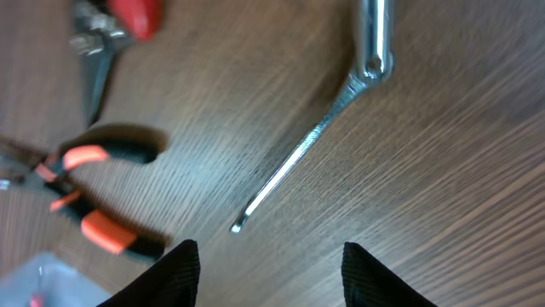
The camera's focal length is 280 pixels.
(1) lateral offset of the pliers at x=35, y=170 from the gripper fingers? Use cm. Use a full sentence.
Solution: The TCP must translate sideways to align with the pliers at x=35, y=170, by 17.5 cm to the left.
(2) What's the approach-axis offset to the pliers at x=35, y=170 from the fingertips? Use cm. Use a full sentence.
Solution: In the pointing direction, the distance still to close between the jaws and the pliers at x=35, y=170 is 10.7 cm.
